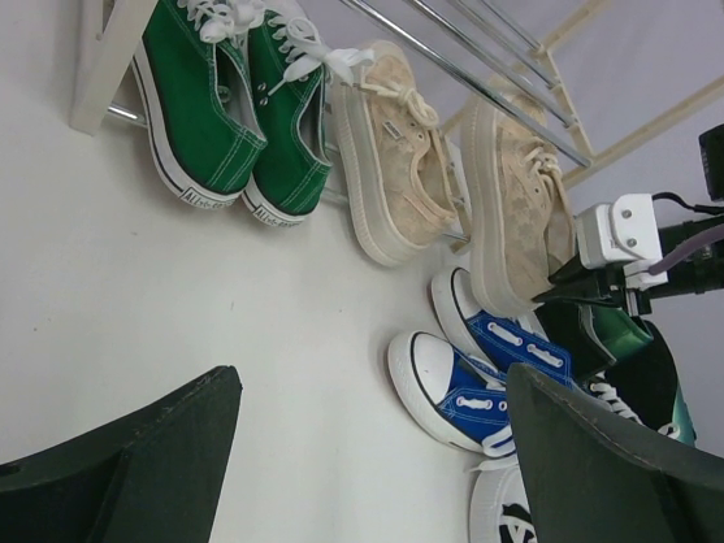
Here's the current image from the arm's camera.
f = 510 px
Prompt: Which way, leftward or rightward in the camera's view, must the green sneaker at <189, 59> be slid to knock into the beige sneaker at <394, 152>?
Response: rightward

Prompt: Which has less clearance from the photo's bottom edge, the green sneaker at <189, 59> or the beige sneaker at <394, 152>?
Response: the beige sneaker

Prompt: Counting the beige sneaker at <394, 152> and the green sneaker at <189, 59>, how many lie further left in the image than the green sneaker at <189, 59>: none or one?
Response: none

